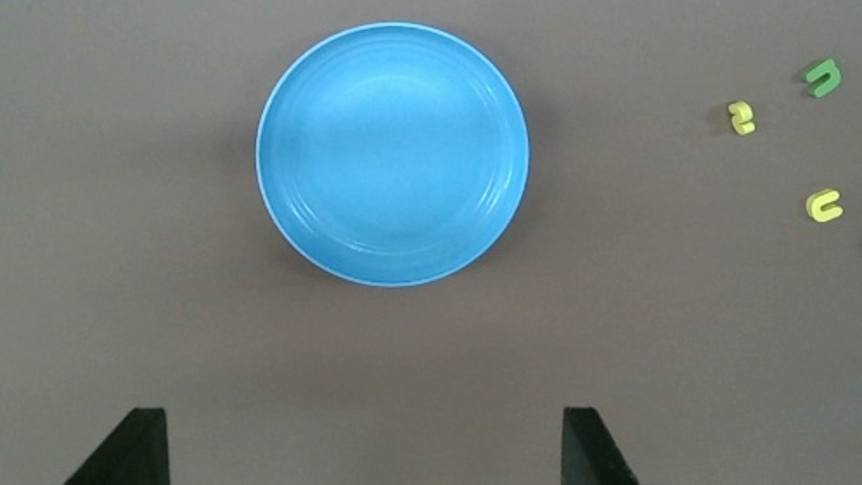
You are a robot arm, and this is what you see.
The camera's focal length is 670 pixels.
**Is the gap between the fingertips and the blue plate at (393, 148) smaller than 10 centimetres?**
no

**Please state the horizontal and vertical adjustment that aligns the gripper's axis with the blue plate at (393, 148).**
left by 0.1 centimetres; up by 4.8 centimetres

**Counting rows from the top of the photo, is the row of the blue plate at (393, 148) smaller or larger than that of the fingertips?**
smaller

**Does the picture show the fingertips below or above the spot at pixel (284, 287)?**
below

